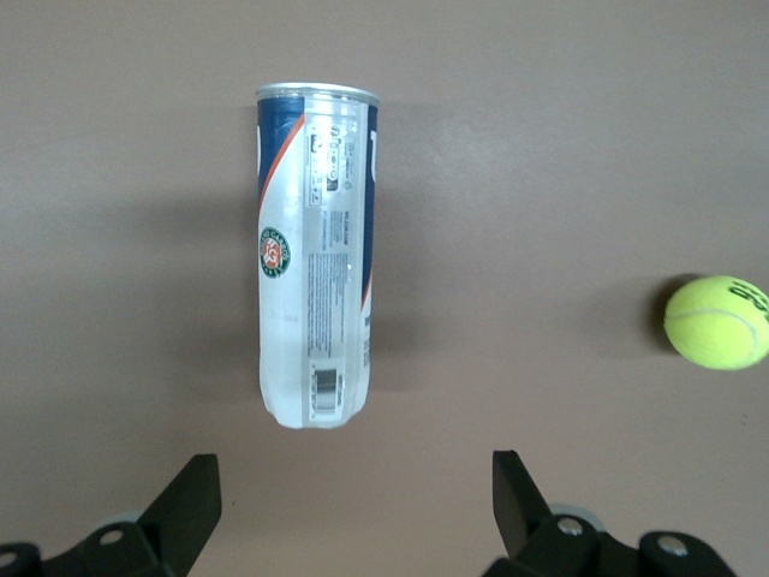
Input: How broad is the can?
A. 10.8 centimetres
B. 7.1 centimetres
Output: B
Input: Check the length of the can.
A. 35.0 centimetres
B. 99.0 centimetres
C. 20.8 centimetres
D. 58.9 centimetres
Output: C
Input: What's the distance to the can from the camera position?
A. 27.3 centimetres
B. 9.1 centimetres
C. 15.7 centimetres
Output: A
